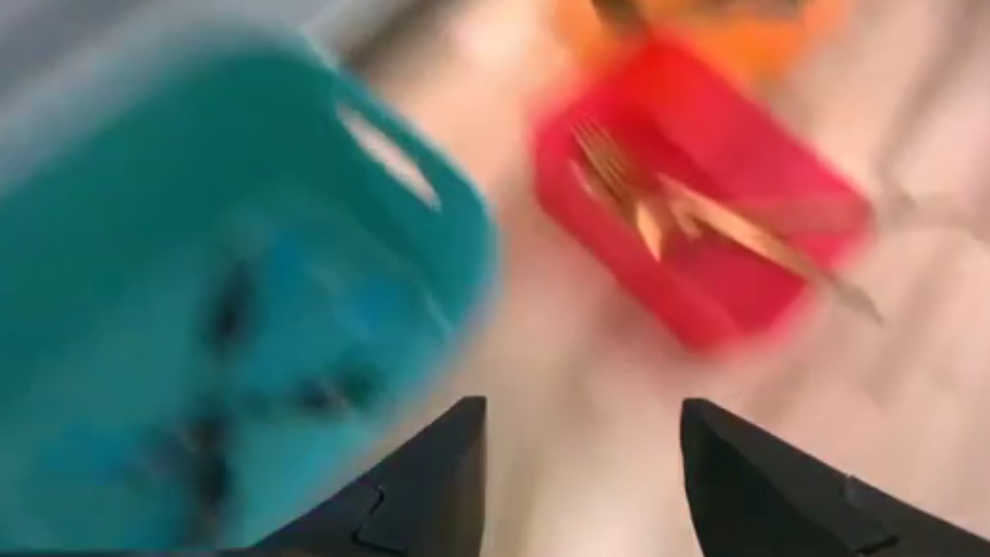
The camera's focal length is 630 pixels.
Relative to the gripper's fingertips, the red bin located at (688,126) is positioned 3.8 inches to the right, 1.2 inches up and 13.6 inches forward.
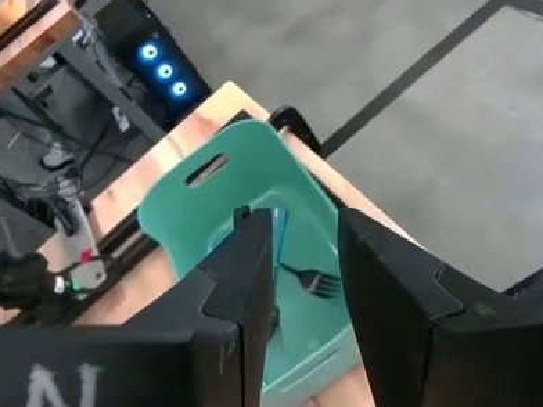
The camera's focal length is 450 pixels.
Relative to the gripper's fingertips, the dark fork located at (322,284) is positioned 1.7 inches to the right, 9.7 inches down and 12.2 inches forward.
